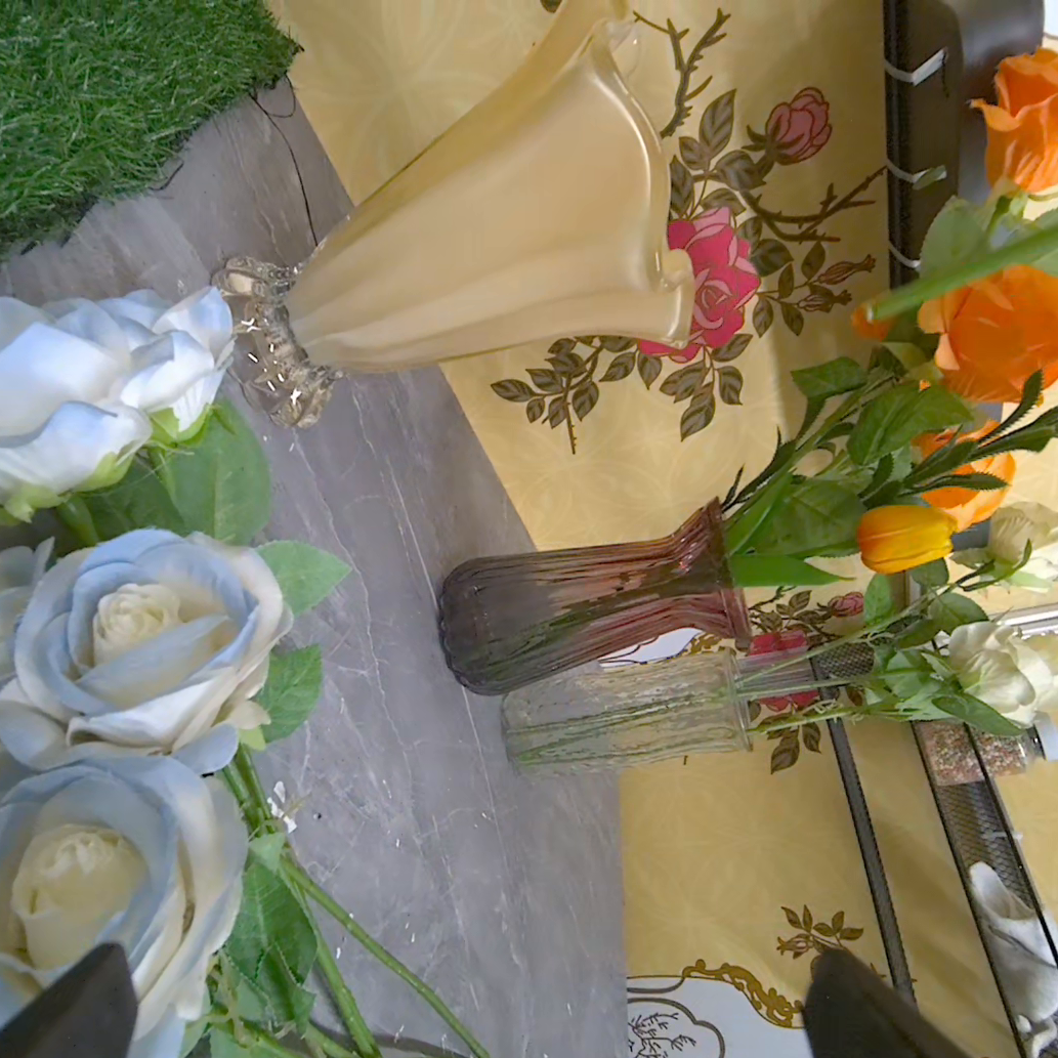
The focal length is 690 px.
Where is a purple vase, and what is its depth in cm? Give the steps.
Location: (539, 611)
Edges: (441, 644), (729, 575)
Size in pixels = √((729 − 441)² + (644 − 575)²) = 296 px
Physical size ≈ 21.1 cm
Depth = focal length × physical size / size in pixels = 690 × 21.1 / 296 = 49.2 cm
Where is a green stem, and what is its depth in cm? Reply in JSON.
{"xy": [1044, 241], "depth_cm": 33.5}
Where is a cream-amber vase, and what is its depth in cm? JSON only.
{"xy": [504, 245], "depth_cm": 30.1}
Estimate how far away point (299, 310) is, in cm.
36.5
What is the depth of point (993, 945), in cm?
60.8
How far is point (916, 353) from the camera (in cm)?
36.2
